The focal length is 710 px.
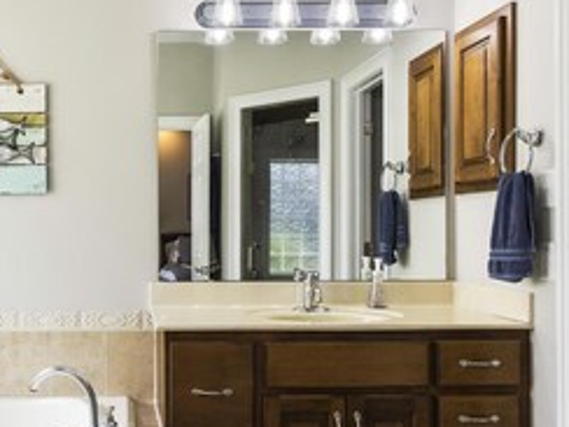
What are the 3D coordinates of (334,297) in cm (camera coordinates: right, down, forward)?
(17, 33, 291)

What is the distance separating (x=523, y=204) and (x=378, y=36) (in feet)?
3.08

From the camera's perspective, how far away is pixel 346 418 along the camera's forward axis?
7.82 ft

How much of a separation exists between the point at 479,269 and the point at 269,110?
38.4 inches

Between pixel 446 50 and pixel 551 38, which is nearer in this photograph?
pixel 551 38

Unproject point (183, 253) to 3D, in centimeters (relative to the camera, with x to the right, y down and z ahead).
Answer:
(-41, 16, 277)

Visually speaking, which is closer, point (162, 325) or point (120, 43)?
point (162, 325)

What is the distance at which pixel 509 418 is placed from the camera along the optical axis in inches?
98.8

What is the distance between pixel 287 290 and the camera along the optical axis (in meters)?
2.86

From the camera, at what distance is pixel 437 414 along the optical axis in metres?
2.46

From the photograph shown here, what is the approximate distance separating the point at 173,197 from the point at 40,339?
76 cm

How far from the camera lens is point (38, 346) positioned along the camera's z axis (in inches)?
102

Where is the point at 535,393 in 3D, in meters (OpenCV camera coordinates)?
(0.77, 0.58, 2.51)

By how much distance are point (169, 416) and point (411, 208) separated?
1311 mm

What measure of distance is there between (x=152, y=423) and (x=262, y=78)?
1398mm

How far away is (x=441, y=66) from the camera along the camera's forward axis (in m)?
2.99

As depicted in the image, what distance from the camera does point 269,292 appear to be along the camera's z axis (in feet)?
9.33

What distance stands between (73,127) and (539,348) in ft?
5.85

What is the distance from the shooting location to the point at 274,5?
2.83 metres

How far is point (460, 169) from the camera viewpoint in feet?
9.42
